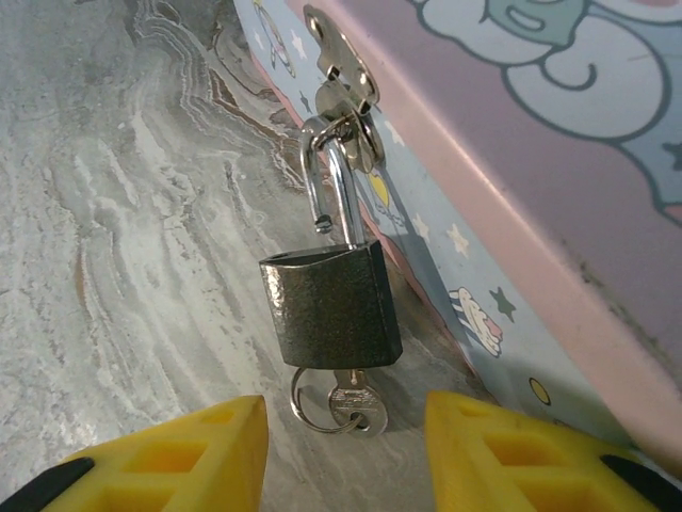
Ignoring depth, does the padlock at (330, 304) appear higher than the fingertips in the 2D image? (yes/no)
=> Yes.
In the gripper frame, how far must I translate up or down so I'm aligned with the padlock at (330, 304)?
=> 2 cm up.
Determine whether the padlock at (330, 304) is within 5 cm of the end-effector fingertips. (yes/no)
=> Yes.
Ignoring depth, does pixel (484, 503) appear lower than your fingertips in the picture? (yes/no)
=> Yes.
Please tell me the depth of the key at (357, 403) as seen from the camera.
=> 11 cm.
